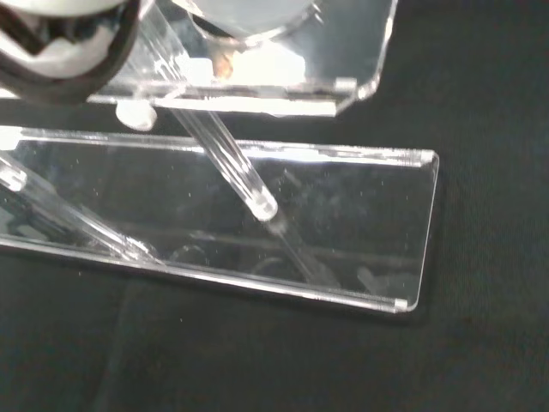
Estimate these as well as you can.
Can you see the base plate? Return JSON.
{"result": true}
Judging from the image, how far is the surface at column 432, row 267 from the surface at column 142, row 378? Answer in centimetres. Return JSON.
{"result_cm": 17.8}
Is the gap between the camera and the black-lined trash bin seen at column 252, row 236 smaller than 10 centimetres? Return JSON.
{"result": null}
